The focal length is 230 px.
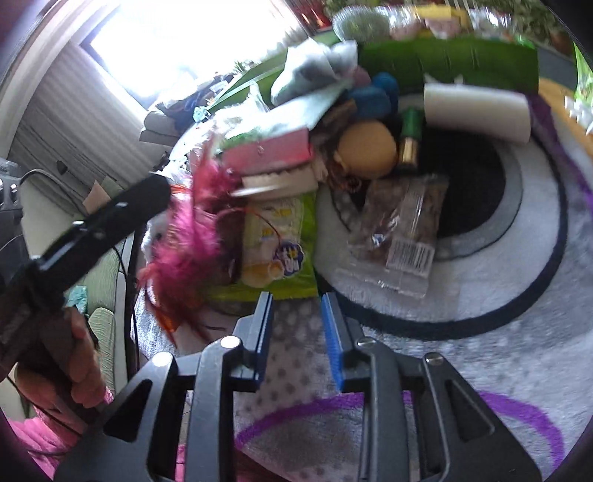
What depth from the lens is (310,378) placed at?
12.0cm

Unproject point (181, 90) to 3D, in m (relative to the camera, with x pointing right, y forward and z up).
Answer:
(-0.964, 1.391, 1.252)

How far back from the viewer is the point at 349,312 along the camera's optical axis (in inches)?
5.14

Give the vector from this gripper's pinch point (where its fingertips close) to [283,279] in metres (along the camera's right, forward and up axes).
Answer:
(-0.011, 0.023, 0.011)

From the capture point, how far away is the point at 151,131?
1335mm

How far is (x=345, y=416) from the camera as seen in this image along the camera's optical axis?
9.7cm

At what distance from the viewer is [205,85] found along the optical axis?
1336 millimetres

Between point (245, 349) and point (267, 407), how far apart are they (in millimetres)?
83

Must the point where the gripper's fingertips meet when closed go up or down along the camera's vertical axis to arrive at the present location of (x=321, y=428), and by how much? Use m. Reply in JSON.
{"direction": "down", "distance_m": 0.071}

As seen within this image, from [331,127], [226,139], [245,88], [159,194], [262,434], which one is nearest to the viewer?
[159,194]

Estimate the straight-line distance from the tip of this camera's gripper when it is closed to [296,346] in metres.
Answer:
0.031

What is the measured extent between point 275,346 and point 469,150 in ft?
0.690

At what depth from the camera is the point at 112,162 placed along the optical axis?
5.903ft

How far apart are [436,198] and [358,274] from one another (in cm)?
7.2

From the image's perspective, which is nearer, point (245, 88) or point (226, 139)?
point (226, 139)

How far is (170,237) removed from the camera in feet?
0.462

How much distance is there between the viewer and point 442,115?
0.137 metres

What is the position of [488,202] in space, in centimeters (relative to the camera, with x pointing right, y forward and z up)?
(12.7, 11.1, 2.6)

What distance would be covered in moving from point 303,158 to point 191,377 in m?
0.145

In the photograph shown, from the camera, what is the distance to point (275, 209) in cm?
17.6

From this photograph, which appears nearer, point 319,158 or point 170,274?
point 170,274

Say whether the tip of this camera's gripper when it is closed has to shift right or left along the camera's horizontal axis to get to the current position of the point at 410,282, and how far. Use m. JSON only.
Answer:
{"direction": "right", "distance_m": 0.061}

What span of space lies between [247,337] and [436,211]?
126 mm

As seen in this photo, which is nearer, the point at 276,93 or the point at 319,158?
the point at 319,158

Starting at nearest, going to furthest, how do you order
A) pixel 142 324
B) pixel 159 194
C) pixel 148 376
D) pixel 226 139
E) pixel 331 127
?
pixel 148 376, pixel 159 194, pixel 331 127, pixel 226 139, pixel 142 324

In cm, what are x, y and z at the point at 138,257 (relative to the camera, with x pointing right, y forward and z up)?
(-140.8, 165.0, -13.9)

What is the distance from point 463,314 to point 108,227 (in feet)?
0.557
